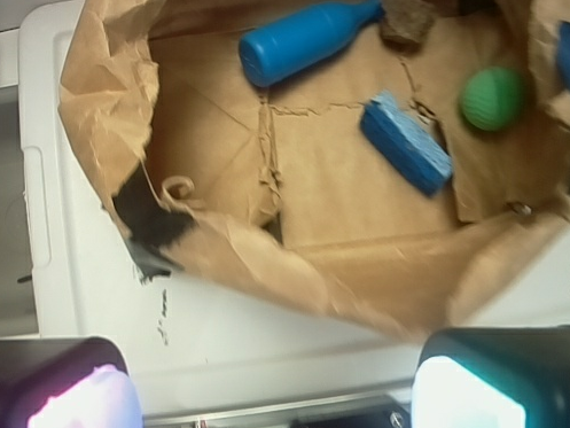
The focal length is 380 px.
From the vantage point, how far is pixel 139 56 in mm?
163

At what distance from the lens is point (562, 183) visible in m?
0.14

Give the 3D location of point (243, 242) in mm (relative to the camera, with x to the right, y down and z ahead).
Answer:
(-14, 10, 130)

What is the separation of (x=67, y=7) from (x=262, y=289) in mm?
261

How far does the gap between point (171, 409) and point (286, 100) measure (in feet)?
0.72

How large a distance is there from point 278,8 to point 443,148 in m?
0.15

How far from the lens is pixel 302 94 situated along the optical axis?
26.1 centimetres

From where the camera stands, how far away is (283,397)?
0.802ft

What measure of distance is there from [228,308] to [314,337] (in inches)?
2.39

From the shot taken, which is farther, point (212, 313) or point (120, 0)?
point (212, 313)

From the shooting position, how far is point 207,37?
26.0 cm

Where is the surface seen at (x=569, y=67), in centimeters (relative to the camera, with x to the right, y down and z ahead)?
(12.9, -6.7, 16.8)

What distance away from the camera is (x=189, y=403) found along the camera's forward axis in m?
0.24

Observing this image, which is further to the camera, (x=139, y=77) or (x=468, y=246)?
(x=468, y=246)

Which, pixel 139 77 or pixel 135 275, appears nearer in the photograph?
pixel 139 77

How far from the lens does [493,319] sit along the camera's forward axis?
10.24 inches

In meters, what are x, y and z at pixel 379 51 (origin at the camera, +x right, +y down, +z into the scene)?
(0.066, -0.115, 0.271)

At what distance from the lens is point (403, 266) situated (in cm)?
24.2

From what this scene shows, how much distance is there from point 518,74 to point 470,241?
111mm

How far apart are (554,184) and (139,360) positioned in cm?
24.8

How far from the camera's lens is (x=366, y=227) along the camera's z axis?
0.26 metres
